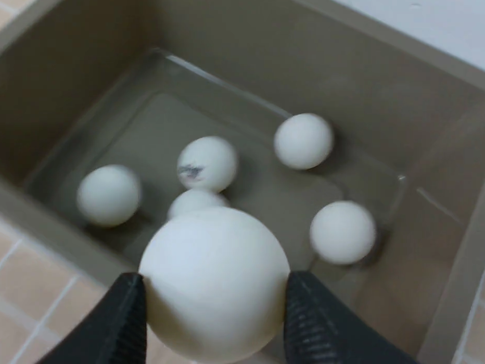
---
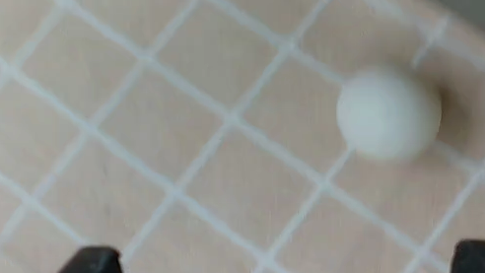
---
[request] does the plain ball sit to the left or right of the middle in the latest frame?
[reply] Right.
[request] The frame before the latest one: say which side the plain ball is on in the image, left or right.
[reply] Left.
